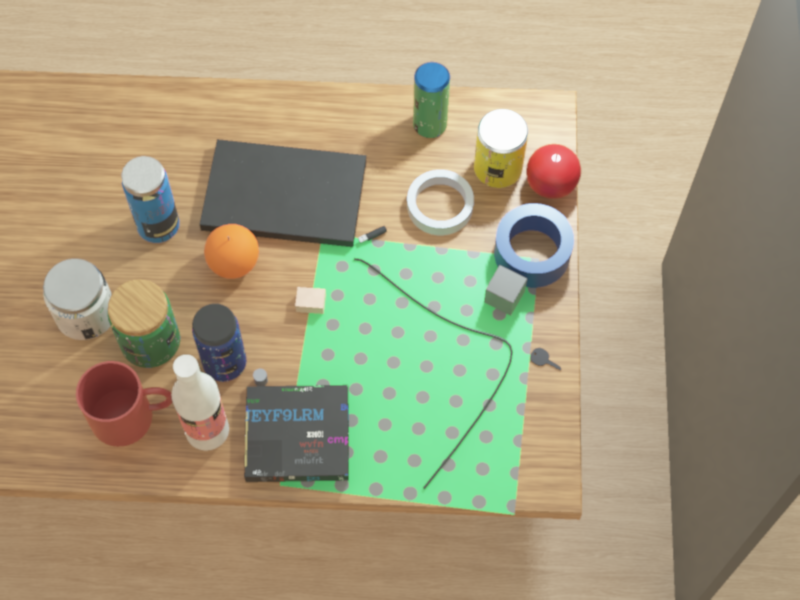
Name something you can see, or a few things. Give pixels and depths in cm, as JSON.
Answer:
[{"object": "block", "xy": [310, 300], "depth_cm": 205.8}]

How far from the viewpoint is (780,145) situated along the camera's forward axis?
1.885 metres

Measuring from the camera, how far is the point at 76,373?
6.662 ft

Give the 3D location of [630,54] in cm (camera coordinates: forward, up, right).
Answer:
(298.9, 51.0, 47.8)

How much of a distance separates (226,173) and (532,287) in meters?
0.485

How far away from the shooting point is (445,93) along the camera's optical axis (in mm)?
2097

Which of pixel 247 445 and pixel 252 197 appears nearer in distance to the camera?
pixel 247 445

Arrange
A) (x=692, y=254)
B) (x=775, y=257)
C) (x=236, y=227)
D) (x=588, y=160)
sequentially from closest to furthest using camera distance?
(x=775, y=257)
(x=236, y=227)
(x=692, y=254)
(x=588, y=160)

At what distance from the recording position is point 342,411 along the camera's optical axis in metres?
1.982

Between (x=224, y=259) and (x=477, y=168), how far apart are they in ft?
1.324

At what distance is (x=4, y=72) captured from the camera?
2.245 m

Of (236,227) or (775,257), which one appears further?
(236,227)

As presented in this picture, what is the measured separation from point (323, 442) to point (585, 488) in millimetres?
779

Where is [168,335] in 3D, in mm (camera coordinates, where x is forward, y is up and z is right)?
(1977, -49, -318)

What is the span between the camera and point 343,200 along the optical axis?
2.127m

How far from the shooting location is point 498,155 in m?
2.072

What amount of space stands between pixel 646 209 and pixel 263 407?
1.132 metres

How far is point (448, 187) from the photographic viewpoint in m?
2.161
